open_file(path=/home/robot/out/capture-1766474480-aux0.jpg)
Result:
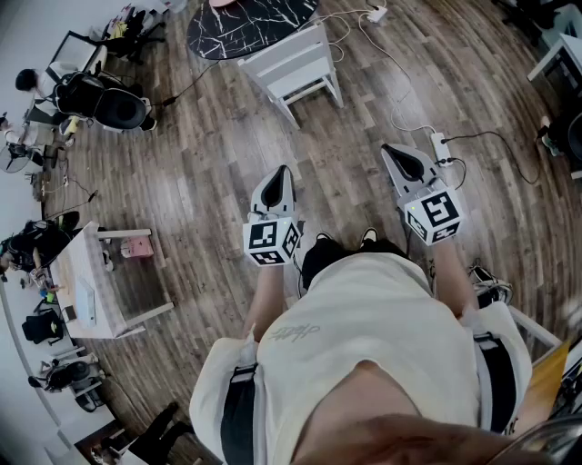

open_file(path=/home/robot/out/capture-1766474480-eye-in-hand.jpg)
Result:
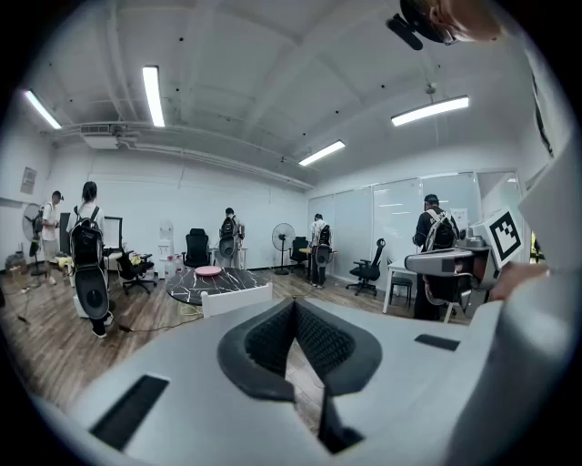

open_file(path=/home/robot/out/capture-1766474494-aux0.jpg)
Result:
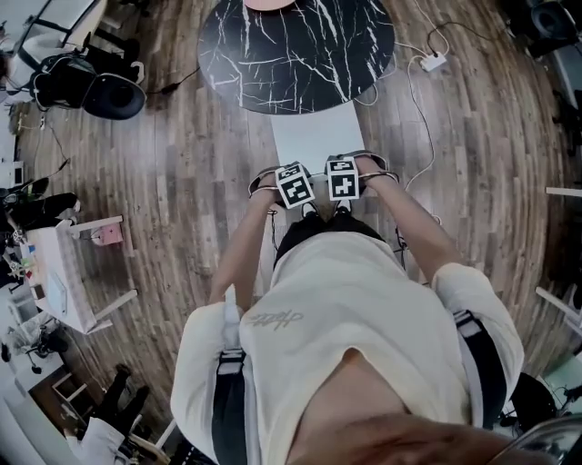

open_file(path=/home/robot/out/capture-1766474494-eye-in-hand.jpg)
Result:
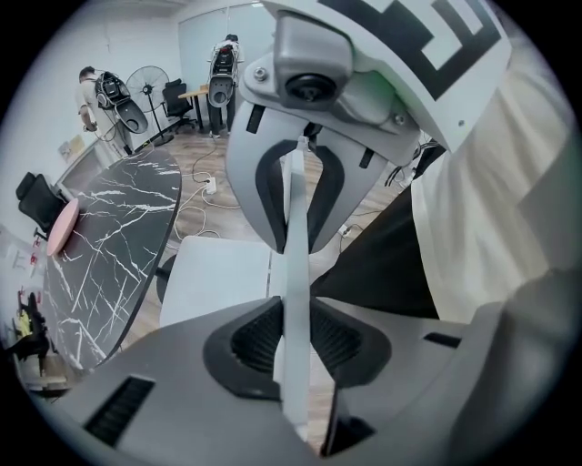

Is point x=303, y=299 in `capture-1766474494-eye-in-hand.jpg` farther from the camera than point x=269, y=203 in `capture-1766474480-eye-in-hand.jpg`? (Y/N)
N
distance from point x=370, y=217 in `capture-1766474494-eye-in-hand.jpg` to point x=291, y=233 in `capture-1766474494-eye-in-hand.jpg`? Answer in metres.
1.53
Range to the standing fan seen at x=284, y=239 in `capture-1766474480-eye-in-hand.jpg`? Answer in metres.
3.84
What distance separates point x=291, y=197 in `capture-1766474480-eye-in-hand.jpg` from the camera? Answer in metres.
4.47
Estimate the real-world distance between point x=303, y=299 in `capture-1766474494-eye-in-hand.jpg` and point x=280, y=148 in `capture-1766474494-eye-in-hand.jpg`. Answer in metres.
0.10
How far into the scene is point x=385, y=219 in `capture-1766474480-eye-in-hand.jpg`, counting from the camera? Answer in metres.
2.66
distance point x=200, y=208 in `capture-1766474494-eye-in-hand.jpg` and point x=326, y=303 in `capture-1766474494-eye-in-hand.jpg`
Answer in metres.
1.36
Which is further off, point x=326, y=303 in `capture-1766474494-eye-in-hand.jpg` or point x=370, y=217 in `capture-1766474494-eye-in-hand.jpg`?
point x=370, y=217 in `capture-1766474494-eye-in-hand.jpg`
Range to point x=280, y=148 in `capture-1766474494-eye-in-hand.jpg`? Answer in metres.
0.09
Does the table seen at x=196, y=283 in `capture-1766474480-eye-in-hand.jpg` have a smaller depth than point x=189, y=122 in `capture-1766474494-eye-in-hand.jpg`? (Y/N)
Y
